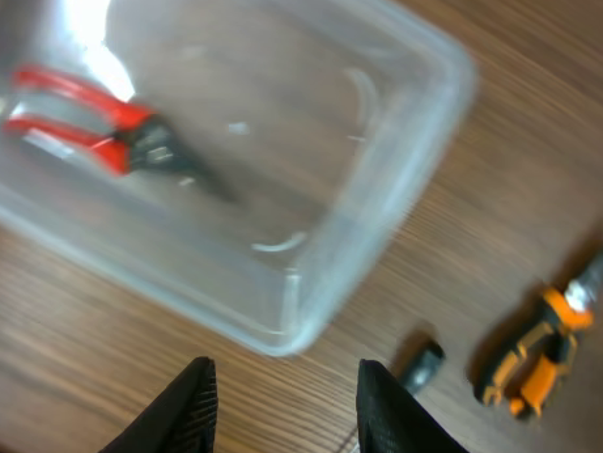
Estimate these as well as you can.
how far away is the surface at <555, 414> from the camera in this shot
About 0.355 m
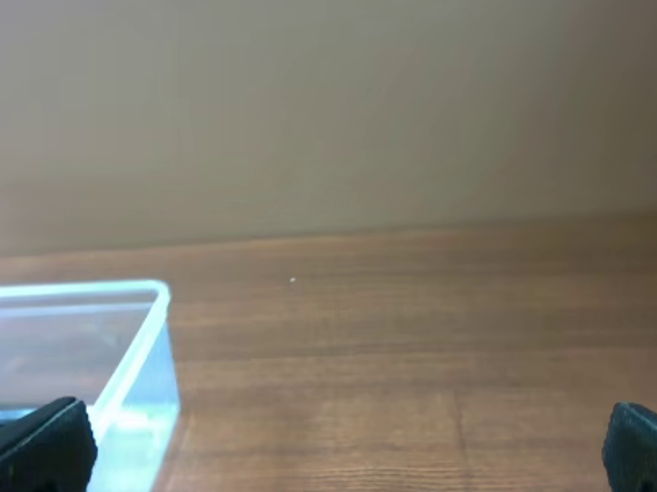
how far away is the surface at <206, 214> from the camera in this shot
About 0.635 m
